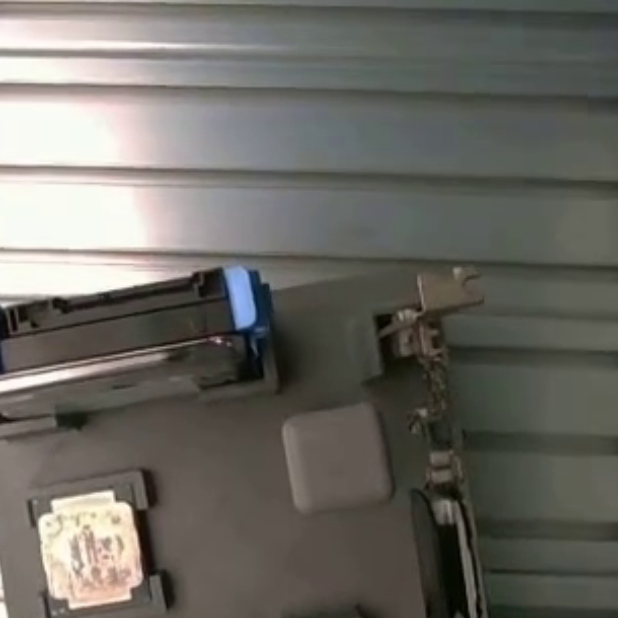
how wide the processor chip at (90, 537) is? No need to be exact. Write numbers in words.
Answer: four centimetres
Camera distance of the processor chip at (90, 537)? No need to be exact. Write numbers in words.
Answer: thirty-five centimetres
